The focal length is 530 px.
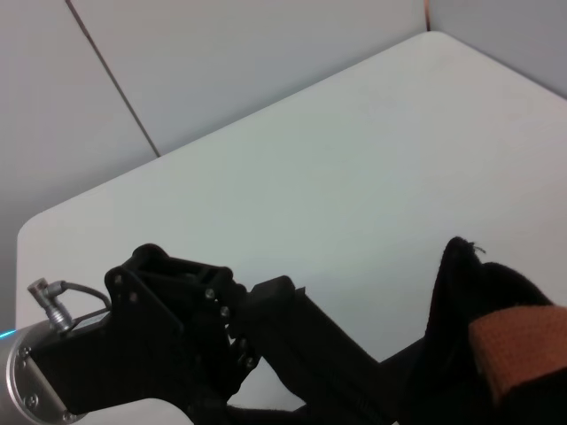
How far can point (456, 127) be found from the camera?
0.492m

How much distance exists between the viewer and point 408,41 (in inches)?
24.81

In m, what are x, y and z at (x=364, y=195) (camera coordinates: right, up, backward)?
(0.064, 0.016, -0.455)

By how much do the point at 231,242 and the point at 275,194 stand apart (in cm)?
6.4

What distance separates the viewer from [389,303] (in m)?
0.367

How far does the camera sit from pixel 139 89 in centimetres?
54.6

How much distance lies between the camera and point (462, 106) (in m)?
0.512

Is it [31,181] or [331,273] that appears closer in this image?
[331,273]

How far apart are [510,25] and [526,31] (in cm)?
2.1

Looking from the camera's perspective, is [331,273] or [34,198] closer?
[331,273]

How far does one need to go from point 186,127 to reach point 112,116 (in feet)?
0.260

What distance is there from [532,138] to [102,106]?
15.90 inches

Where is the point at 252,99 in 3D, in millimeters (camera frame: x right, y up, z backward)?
(-41, 129, -605)

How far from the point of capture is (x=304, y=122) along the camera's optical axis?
0.563 metres

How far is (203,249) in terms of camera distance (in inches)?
18.13

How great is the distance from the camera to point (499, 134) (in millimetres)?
469

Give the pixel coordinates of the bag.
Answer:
[469,293]

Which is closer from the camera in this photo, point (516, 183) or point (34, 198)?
point (516, 183)
